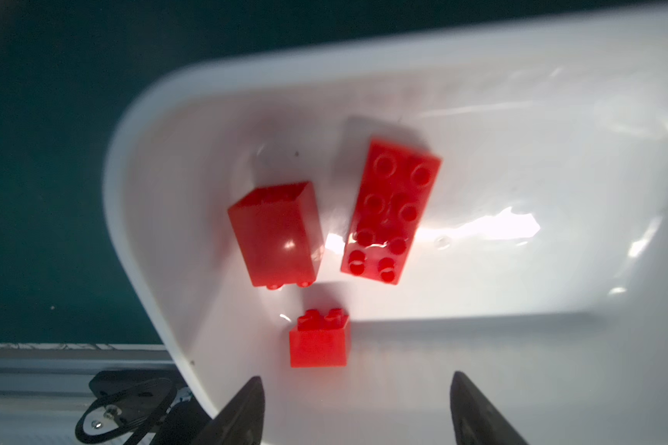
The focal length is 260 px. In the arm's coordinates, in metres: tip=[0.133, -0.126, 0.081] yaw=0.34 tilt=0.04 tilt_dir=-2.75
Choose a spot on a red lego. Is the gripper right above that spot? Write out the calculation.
Red lego: at (274, 218)
Going straight down, the gripper lands at: (358, 266)
Error right in the image ≈ -0.037 m
Error up in the image ≈ 0.043 m
Image right, in the arm's axes = (cos(yaw), sin(yaw)) = (cos(0.34), sin(0.34)) = (0.943, 0.333)
Image up, in the arm's axes = (-sin(yaw), cos(yaw)) = (-0.333, 0.943)
Move = error right * image right + error up * image up = -0.037 * (0.943, 0.333) + 0.043 * (-0.333, 0.943) = (-0.049, 0.028) m
Target = tip + move = (0.133, -0.126) + (-0.049, 0.028) = (0.084, -0.098) m
Length of the move = sqrt((-0.049)^2 + 0.028^2) = 0.056 m
Lined up (within 0.02 m)? 0.056 >= 0.02, so no
